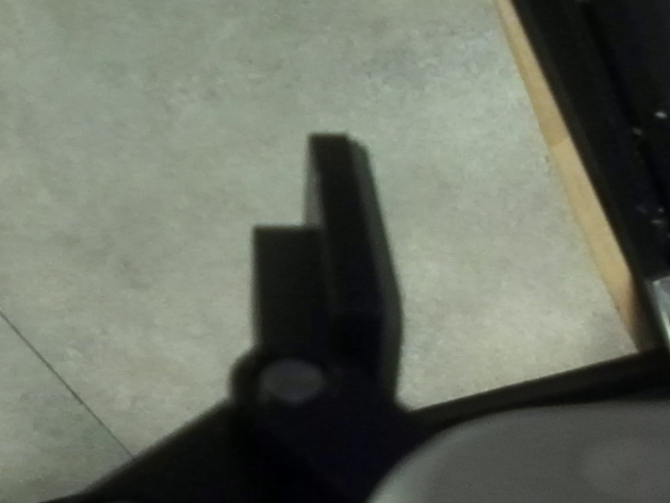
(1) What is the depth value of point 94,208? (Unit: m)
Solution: approximately 0.294 m
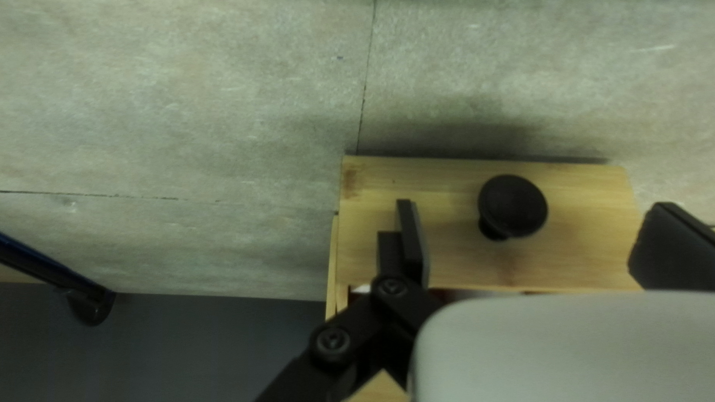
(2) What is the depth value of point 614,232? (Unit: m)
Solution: approximately 0.200 m
